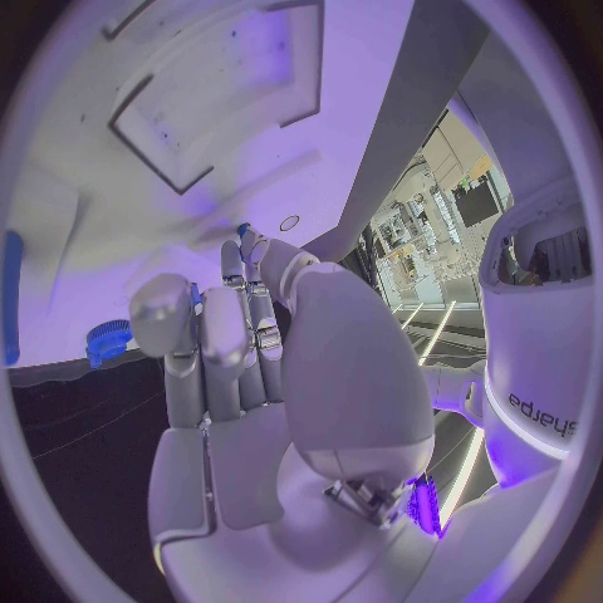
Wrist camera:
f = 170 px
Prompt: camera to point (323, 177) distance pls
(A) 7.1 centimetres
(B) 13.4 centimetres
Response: B

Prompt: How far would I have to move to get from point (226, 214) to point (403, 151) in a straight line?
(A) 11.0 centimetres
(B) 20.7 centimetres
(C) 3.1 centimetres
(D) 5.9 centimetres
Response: B

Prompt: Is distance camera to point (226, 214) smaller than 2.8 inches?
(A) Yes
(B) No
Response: B

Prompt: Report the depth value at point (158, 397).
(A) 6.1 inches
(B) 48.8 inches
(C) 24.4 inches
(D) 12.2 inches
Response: C

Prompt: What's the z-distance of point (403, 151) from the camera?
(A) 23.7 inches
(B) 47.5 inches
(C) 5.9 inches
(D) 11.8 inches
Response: C

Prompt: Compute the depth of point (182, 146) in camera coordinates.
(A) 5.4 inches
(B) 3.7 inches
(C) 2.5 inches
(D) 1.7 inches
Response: D

